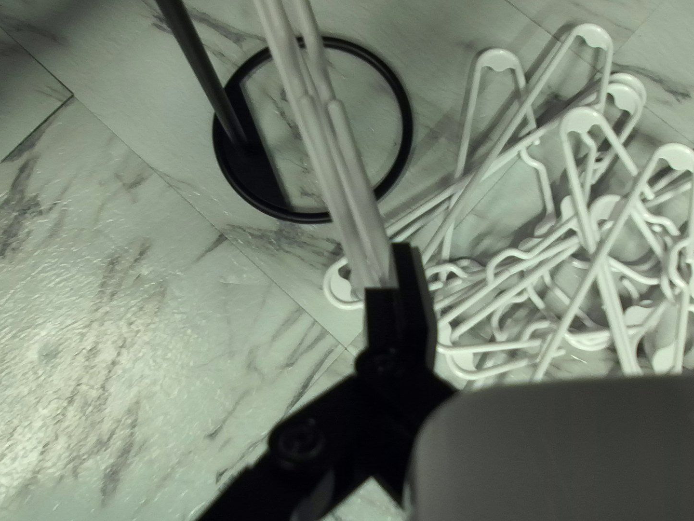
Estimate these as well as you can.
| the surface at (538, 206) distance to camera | 0.42 m |
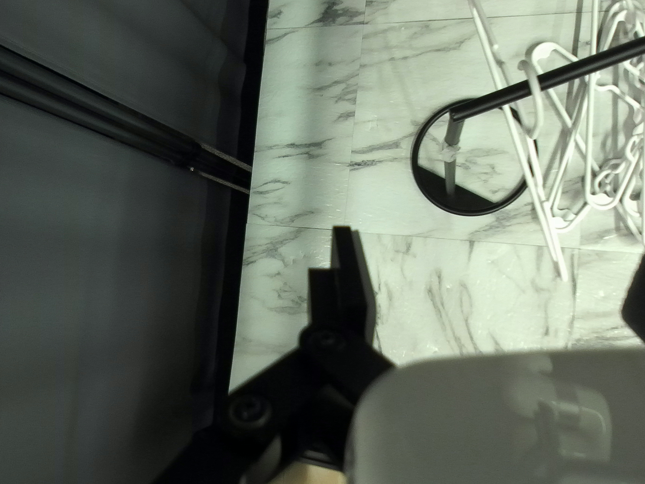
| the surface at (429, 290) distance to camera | 0.69 m |
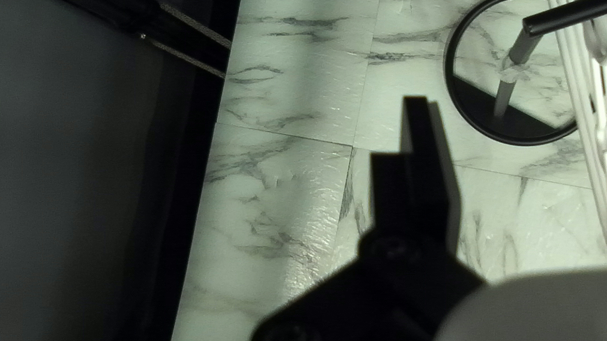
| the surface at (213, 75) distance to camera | 0.90 m |
